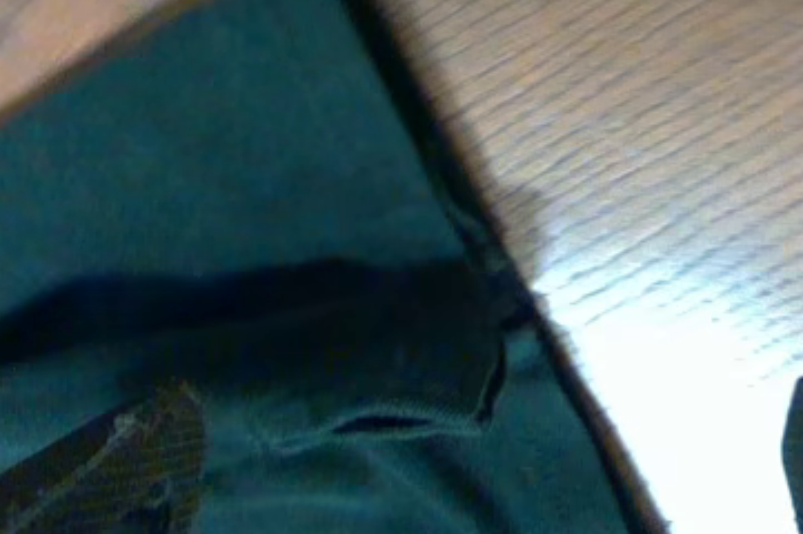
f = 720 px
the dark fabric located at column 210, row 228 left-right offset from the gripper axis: left 72 mm
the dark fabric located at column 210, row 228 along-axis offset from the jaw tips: 88 mm
